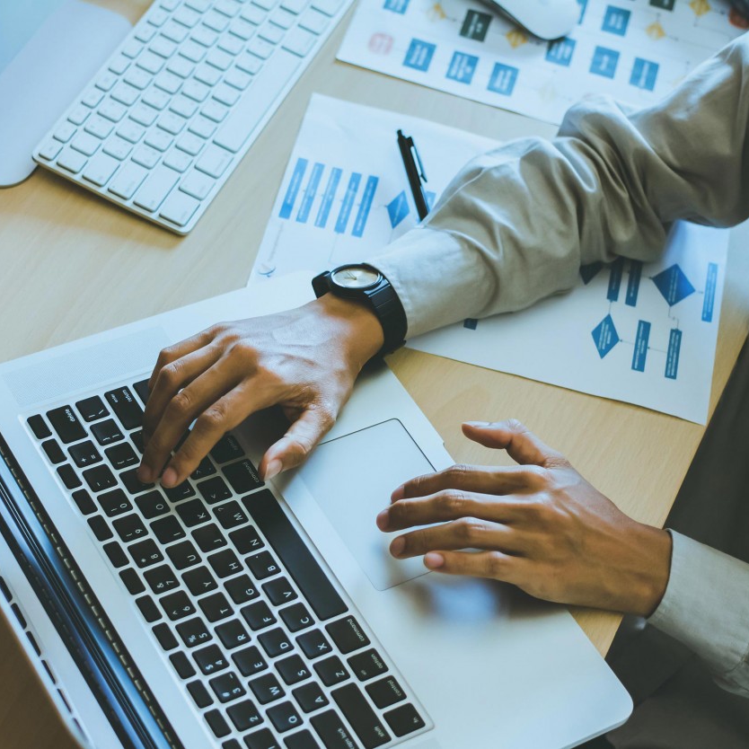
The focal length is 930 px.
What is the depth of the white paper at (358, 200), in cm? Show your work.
Edges: (316, 94), (252, 283)
Real size ≈ 19.0 cm
Size in pixels = √((316 - 252)² + (283 - 94)²) = 200 px
Depth = focal length × real size / size in pixels = 930 × 19.0 / 200 = 88.3 cm
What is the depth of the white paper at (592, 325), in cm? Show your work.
Edges: (406, 343), (706, 422)
Real size ≈ 27.2 cm
Size in pixels = √((706 - 406)² + (422 - 343)²) = 310 px
Depth = focal length × real size / size in pixels = 930 × 27.2 / 310 = 81.6 cm
